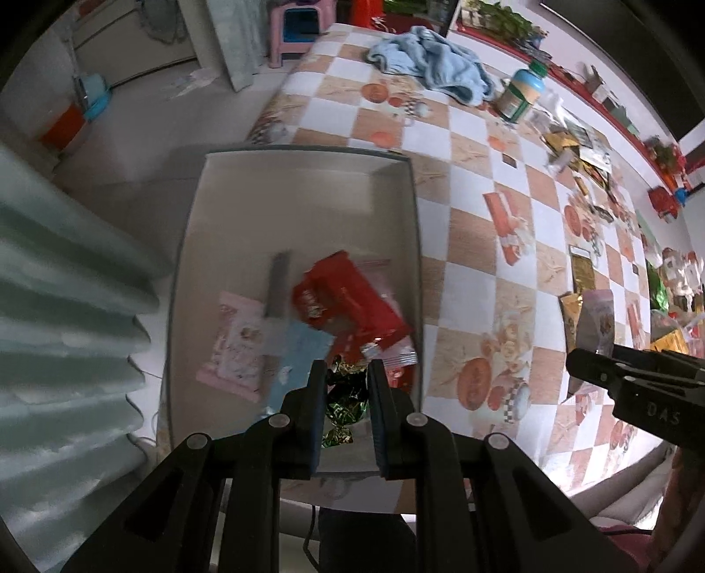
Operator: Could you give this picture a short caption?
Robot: A black gripper reaches over an open box of wrapped snacks beside a table with a checked cover.
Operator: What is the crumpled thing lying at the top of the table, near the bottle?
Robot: It is a crumpled light blue cloth.
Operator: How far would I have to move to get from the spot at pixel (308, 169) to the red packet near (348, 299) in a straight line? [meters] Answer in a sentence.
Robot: A string stretched from the spot at pixel (308, 169) to the red packet near (348, 299) would measure 0.145 m.
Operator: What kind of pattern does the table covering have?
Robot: It has a checked pattern of white and tan squares, with pictures of food and cups printed on it.
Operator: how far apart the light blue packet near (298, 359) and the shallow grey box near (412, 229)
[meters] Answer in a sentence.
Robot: The light blue packet near (298, 359) and the shallow grey box near (412, 229) sit about 0.143 m from each other.
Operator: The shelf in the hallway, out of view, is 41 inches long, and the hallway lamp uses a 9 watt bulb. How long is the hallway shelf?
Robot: The hallway shelf is 41 inches long.
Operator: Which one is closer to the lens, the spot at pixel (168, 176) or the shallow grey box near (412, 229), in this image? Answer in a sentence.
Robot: Of the shallow grey box near (412, 229) and the spot at pixel (168, 176), the one nearer the lens is the shallow grey box near (412, 229).
